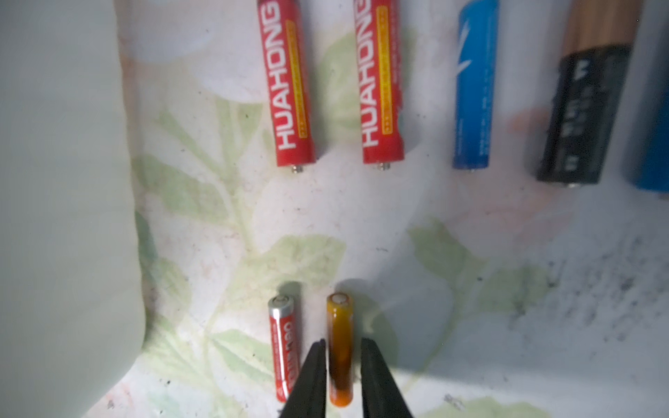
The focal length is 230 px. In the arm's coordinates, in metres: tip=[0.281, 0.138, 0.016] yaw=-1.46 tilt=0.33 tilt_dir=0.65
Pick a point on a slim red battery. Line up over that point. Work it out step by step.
Slim red battery: at (282, 305)
Spot straight below the gripper: (336, 348)
Error right in the picture ≈ -0.020 m
Error up in the picture ≈ 0.017 m
Picture right, in the arm's axes = (cos(yaw), sin(yaw)) = (cos(-1.46), sin(-1.46)) = (0.111, -0.994)
Picture up, in the arm's axes = (-sin(yaw), cos(yaw)) = (0.994, 0.111)
Move = error right · picture right + error up · picture up = -0.020 · (0.111, -0.994) + 0.017 · (0.994, 0.111) = (0.015, 0.022) m
Target = tip + move = (0.281, 0.138) + (0.015, 0.022) = (0.296, 0.160) m
Distance to move = √(0.015² + 0.022²) = 0.027 m
Lined up before the move (within 0.02 m)? 0.027 ≥ 0.02, so no
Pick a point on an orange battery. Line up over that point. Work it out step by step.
Orange battery: at (340, 302)
Spot straight below the gripper: (336, 348)
Error right in the picture ≈ 0.002 m
Error up in the picture ≈ 0.020 m
Picture right, in the arm's axes = (cos(yaw), sin(yaw)) = (cos(-1.46), sin(-1.46)) = (0.111, -0.994)
Picture up, in the arm's axes = (-sin(yaw), cos(yaw)) = (0.994, 0.111)
Move = error right · picture right + error up · picture up = 0.002 · (0.111, -0.994) + 0.020 · (0.994, 0.111) = (0.020, 0.000) m
Target = tip + move = (0.281, 0.138) + (0.020, 0.000) = (0.301, 0.138) m
Distance to move = √(0.020² + 0.000²) = 0.02000 m
Lined up before the move (within 0.02 m)? 0.02000 ≥ 0.02, so no
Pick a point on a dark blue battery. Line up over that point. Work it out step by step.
Dark blue battery: at (479, 15)
Spot straight below the gripper: (336, 348)
Error right in the picture ≈ 0.040 m
Error up in the picture ≈ 0.104 m
Picture right, in the arm's axes = (cos(yaw), sin(yaw)) = (cos(-1.46), sin(-1.46)) = (0.111, -0.994)
Picture up, in the arm's axes = (-sin(yaw), cos(yaw)) = (0.994, 0.111)
Move = error right · picture right + error up · picture up = 0.040 · (0.111, -0.994) + 0.104 · (0.994, 0.111) = (0.108, -0.028) m
Target = tip + move = (0.281, 0.138) + (0.108, -0.028) = (0.389, 0.110) m
Distance to move = √(0.108² + (-0.028)²) = 0.112 m
Lined up before the move (within 0.02 m)? 0.112 ≥ 0.02, so no
